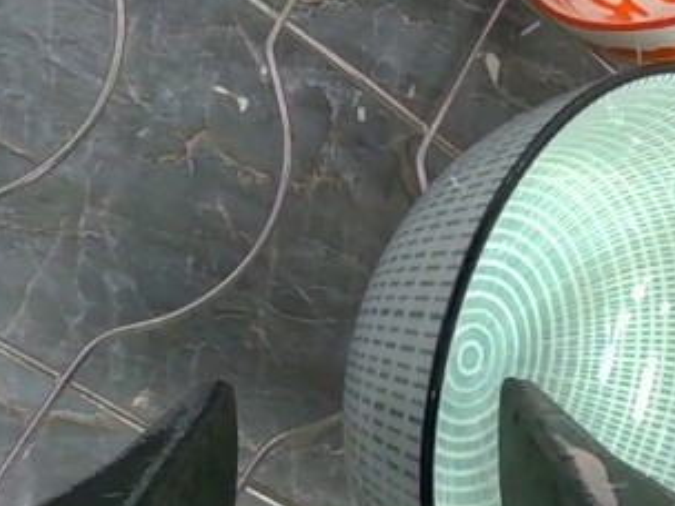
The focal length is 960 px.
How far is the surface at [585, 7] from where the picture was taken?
Measured from the camera, the surface at [585, 7] is 21.1 cm away.

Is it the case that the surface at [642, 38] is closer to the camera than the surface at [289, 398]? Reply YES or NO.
YES.

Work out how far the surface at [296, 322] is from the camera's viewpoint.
The camera is separated from the surface at [296, 322] by 23.9 cm.

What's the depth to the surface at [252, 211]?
In camera coordinates, the surface at [252, 211] has a depth of 23.6 cm.

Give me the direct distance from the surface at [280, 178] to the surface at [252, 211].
The distance of the surface at [280, 178] from the surface at [252, 211] is about 1.1 cm.

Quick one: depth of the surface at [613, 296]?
From where the picture was taken, the surface at [613, 296] is about 18.5 cm away.

